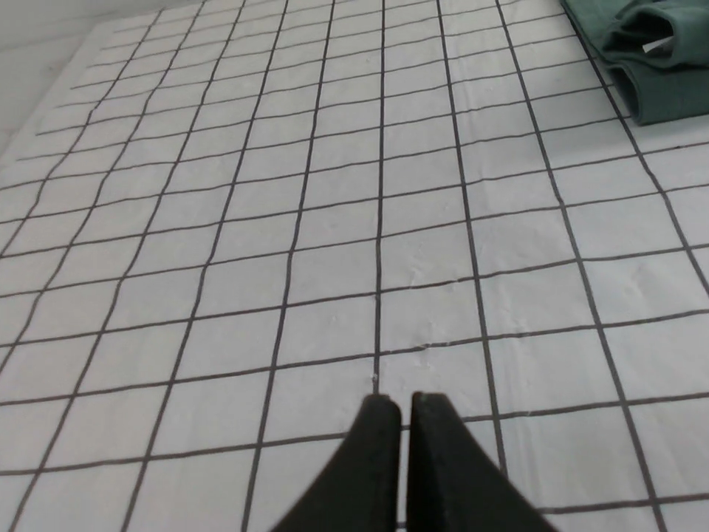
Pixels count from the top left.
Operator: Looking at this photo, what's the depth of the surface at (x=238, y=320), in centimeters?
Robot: 33
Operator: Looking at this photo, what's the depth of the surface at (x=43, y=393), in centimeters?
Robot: 32
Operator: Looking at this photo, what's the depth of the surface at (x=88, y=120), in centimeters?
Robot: 54
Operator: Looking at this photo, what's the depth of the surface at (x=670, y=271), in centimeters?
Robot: 29
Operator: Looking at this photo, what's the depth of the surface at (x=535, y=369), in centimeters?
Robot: 27
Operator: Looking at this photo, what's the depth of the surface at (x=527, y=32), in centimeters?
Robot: 50
